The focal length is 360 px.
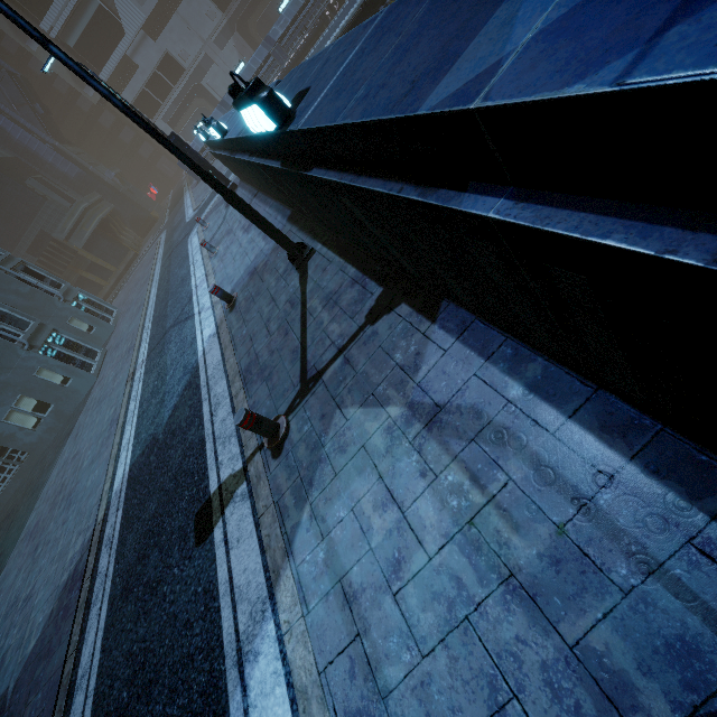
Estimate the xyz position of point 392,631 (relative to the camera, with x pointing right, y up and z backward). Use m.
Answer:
(0.25, -1.96, -2.58)

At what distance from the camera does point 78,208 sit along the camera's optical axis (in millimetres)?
34438

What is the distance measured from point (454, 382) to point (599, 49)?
2528mm

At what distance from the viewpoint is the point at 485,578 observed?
2.34 meters

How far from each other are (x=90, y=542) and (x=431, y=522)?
8.14 metres

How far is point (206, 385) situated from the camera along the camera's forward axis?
23.9 ft

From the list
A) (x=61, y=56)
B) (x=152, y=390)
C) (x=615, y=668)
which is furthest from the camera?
(x=152, y=390)

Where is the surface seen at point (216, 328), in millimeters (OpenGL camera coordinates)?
(-3434, 719, -8688)

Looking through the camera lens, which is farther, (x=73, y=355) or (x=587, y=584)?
(x=73, y=355)

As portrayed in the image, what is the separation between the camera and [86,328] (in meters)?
21.4

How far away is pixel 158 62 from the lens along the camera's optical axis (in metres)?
44.7

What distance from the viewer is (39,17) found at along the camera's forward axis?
131ft

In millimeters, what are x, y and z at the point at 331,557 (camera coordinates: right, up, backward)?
(-248, -1797, -3240)

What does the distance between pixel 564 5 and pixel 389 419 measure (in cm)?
298

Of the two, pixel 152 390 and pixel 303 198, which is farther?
pixel 152 390

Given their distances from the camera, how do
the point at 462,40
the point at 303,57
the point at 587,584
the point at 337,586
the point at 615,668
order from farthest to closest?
the point at 303,57, the point at 337,586, the point at 587,584, the point at 615,668, the point at 462,40

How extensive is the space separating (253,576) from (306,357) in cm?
271

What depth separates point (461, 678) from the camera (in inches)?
85.7

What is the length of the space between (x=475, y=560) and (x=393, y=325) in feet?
8.21

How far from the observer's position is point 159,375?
33.1ft

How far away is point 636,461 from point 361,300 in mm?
3498

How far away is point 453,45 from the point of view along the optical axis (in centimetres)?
159

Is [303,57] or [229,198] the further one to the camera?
[303,57]
